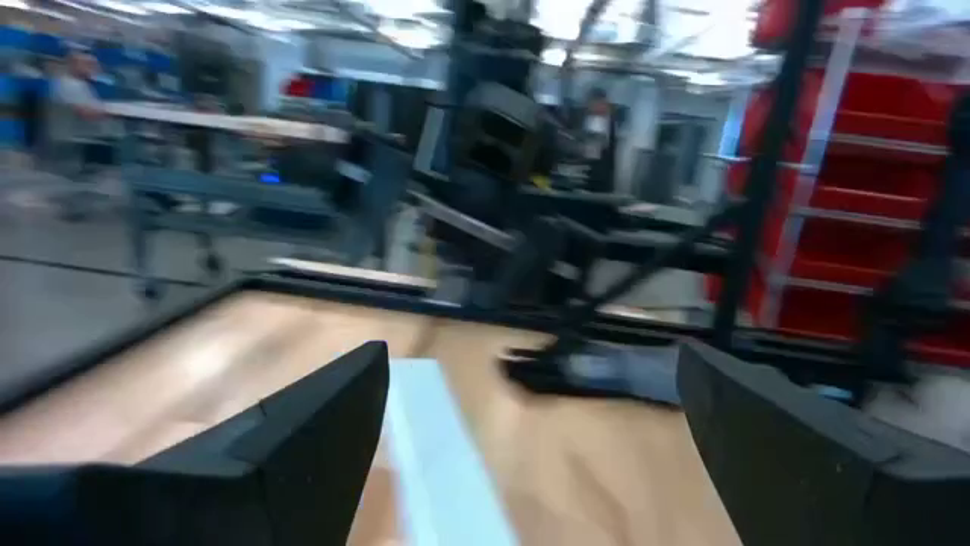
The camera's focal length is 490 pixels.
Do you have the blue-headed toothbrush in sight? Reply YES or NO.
NO

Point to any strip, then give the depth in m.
(x=432, y=454), 0.454 meters

